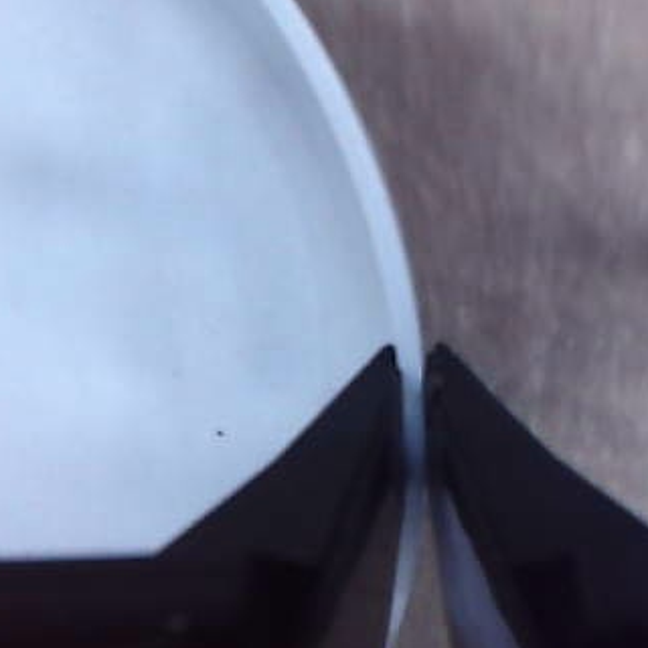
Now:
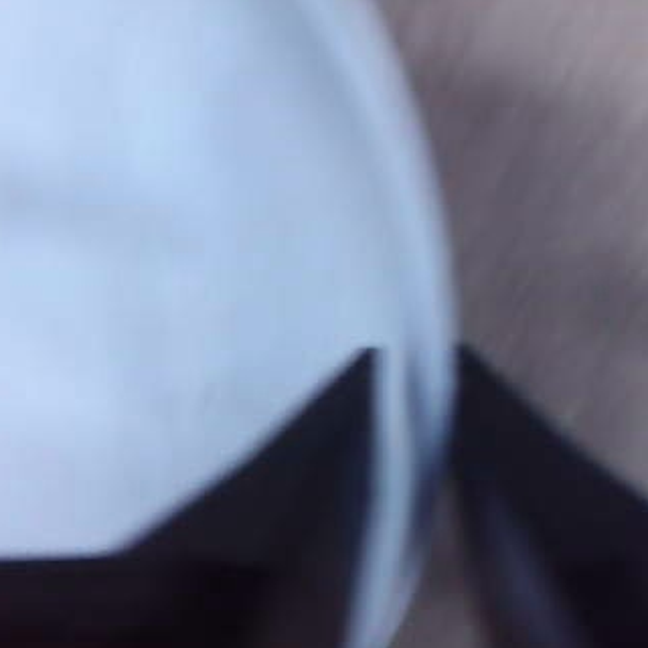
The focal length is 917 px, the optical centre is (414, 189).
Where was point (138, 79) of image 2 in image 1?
[150, 46]
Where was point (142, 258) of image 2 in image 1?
[151, 209]
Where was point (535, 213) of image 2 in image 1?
[508, 170]
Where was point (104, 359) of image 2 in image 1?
[115, 303]
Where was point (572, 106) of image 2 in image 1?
[540, 72]
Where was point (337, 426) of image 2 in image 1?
on the gripper
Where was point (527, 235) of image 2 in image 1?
[500, 190]
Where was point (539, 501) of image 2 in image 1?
on the gripper
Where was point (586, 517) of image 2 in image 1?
on the gripper
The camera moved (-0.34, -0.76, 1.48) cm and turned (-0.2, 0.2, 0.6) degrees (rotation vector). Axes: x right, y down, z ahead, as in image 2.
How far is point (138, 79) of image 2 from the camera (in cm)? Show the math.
Same point in image 1: (150, 46)
Lens distortion: small
With the camera's turn undone = (150, 46) rotated by (0.2, -0.2, -0.6) degrees = (145, 45)
Shift in y = 45 - 79 = -34 px
Pixels from centre = 45 - 189 = -144 px
Depth = (focal length * move down - pixels from centre * move ahead) / shift = (917 * (-0.76) - (-144) * 1.48) / (-34) = (-696.92 - (-213.12)) / (-34) = -483.8 / (-34) = 14.2 cm
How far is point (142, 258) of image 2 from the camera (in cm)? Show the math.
Same point in image 1: (151, 209)
Lens distortion: small
With the camera's turn undone = (151, 209) rotated by (0.2, -0.2, -0.6) degrees = (148, 209)
Shift in y = 209 - 258 = -49 px
Pixels from centre = 209 - 189 = 20 px
Depth = (focal length * move down - pixels from centre * move ahead) / shift = (917 * (-0.76) - 20 * 1.48) / (-49) = (-696.92 - 29.6) / (-49) = -726.52 / (-49) = 14.8 cm
